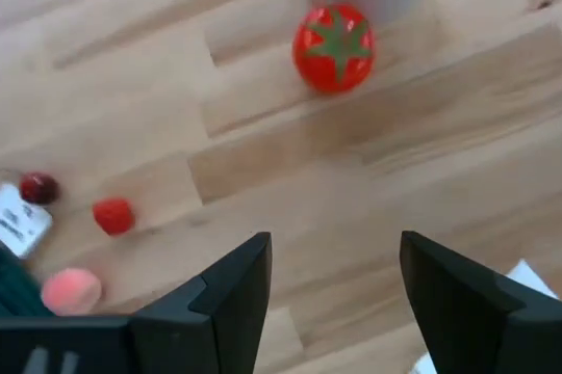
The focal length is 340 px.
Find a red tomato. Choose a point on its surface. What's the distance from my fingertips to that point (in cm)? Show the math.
Where the fingertips would meet: at (341, 244), depth ≈ 10.9 cm
Red tomato: at (332, 47), depth ≈ 19.9 cm
Ahead = object depth − fingertip depth = 19.9 − 10.9 = 9.0 cm
Right of the fingertips ≈ 0.4 cm
Down from the fingertips ≈ -10.1 cm
Total distance = √(ahead² + right² + down²) = √(9.0² + 0.4² + (-10.1)²) = 13.5 cm
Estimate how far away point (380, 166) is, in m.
0.24
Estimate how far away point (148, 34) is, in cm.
25.0
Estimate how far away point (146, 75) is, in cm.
25.0
